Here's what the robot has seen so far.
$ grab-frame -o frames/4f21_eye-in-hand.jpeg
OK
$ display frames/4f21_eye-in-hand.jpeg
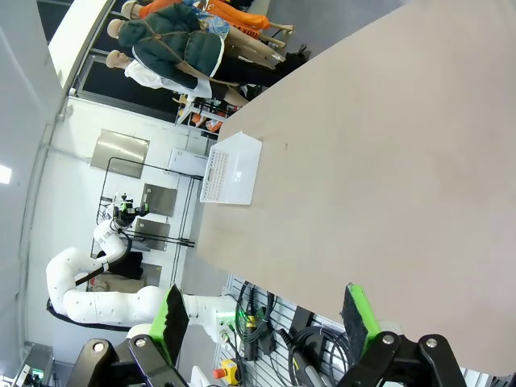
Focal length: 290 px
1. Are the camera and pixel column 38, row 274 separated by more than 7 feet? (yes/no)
Yes
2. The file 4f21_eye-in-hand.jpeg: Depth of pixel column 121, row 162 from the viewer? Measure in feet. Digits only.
12.8
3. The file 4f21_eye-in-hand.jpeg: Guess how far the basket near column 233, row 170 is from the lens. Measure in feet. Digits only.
3.3
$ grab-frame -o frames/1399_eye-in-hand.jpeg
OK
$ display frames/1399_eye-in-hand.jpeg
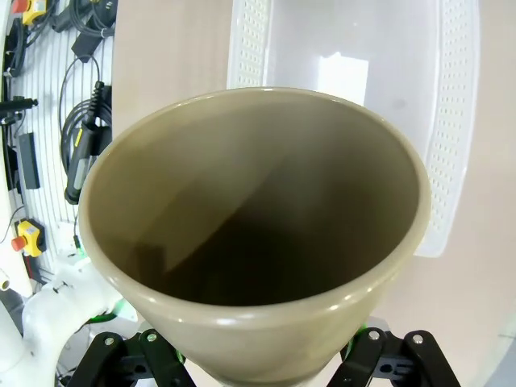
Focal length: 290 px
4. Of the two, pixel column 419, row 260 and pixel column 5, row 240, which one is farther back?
pixel column 5, row 240
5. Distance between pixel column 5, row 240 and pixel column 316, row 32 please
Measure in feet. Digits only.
3.0
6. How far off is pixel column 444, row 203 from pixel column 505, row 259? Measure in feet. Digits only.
0.6
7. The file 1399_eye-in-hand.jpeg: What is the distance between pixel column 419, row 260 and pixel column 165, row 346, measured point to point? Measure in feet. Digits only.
1.0
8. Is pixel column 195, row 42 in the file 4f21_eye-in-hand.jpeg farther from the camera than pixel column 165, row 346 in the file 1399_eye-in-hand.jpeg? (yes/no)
Yes
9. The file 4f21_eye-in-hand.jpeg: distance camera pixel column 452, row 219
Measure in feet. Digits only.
1.0
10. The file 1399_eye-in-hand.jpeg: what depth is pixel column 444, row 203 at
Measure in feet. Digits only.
0.8
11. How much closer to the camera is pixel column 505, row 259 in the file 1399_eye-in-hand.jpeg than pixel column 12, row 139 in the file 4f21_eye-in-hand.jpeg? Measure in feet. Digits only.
6.1
